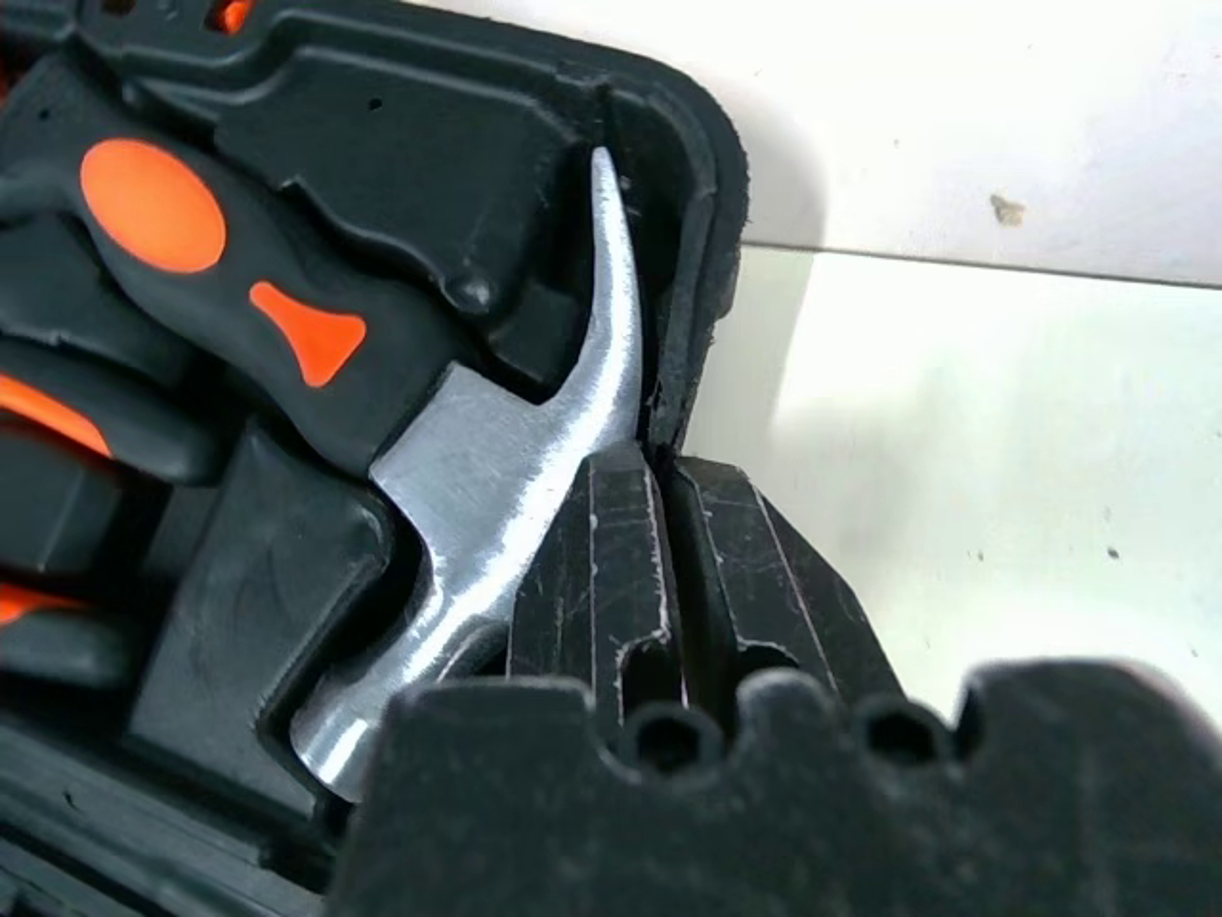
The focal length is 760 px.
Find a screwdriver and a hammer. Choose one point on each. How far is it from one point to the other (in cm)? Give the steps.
Screwdriver: pixel (52, 639), depth ≈ 12.3 cm
Hammer: pixel (354, 352), depth ≈ 11.6 cm
Offset across the image ≈ 7.0 cm
Depth offset = 12.3 − 11.6 = 0.7 cm
Distance = √(offset across the image² + depth offset²) = √(7.0² + 0.7²) = 7.0 cm
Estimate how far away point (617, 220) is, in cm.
12.1
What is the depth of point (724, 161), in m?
0.119
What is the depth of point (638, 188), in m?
0.131
